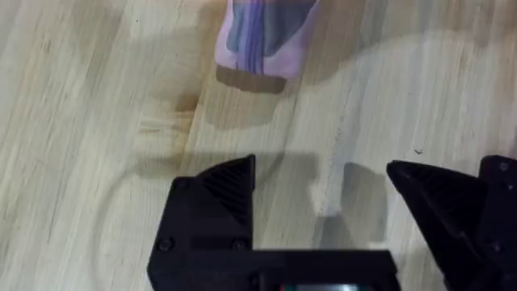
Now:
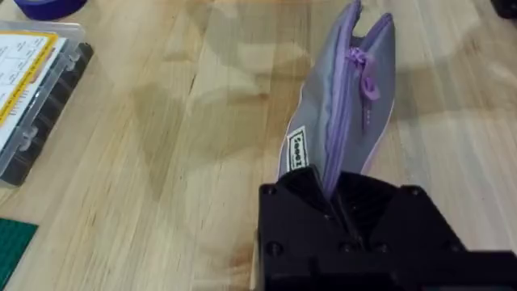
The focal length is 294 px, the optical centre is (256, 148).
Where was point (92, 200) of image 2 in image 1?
[45, 28]
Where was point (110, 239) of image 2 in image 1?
[65, 68]
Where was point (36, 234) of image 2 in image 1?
out of view
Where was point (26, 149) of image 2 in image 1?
out of view
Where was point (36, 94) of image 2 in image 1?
out of view
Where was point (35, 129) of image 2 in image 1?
out of view
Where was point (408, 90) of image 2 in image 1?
out of view
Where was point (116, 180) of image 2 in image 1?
[70, 11]
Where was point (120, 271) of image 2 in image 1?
[76, 98]
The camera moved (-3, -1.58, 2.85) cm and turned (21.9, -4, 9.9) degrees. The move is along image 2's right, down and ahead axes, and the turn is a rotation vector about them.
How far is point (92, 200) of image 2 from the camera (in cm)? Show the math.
Same point in image 1: (45, 28)
Lens distortion: small
Without the rotation = (45, 28) rotated by (-21.9, 4, -9.9) degrees = (78, 180)
Parallax in y = 180 − 200 = -20 px
Pixels from centre = 180 − 148 = 32 px
Depth = (focal length × move down − pixels from centre × move ahead) / parallax = (294 × (-1.58) − 32 × 2.85) / (-20) = (-464.52 − 91.2) / (-20) = -555.72 / (-20) = 27.8 cm
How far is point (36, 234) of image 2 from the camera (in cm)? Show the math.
Same point in image 1: out of view, so can't triangulate
Depth by eye ≈ 26.5 cm
